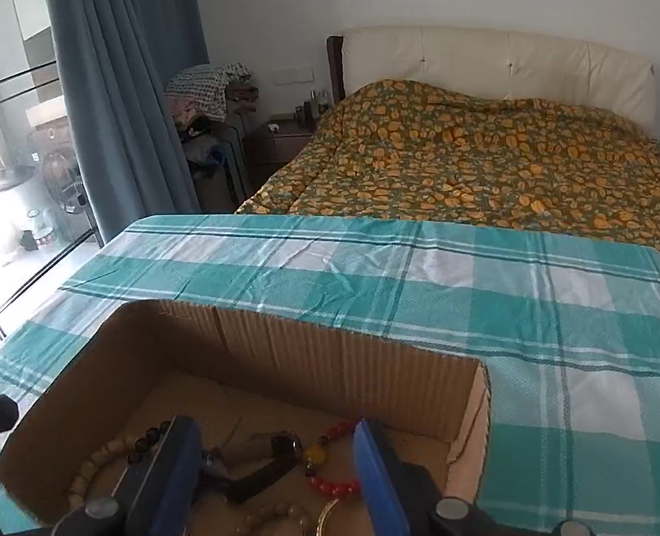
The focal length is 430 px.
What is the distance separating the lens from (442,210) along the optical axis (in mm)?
1276

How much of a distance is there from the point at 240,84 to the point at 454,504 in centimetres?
248.3

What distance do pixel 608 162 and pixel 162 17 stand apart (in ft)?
7.650

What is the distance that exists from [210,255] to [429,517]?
21.55 inches

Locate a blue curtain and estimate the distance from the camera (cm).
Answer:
(116, 40), 145.7 cm

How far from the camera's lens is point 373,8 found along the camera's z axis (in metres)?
1.966

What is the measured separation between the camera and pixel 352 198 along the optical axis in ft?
4.591

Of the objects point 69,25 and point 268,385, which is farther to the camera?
point 69,25

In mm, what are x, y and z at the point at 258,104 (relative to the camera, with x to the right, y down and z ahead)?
(-414, -1012, 2473)

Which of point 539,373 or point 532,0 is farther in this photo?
point 532,0

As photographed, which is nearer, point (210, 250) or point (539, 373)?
point (539, 373)

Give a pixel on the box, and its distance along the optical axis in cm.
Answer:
(60, 402), 27.4 cm

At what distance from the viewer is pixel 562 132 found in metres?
1.655

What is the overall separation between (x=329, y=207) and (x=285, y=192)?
0.204m

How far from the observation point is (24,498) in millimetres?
220

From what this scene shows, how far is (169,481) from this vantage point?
3.20 inches

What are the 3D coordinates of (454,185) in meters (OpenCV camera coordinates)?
(0.433, -0.287, 1.421)

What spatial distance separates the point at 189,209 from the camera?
6.503ft

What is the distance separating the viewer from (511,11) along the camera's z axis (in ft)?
5.741
